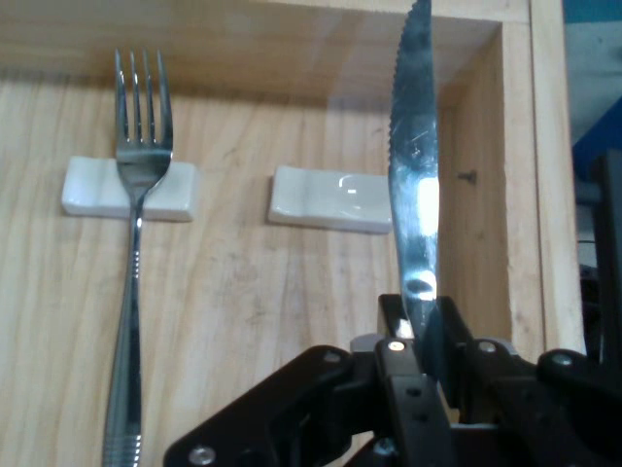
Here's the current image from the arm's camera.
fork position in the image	x=134, y=225
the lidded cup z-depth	no lidded cup in this image
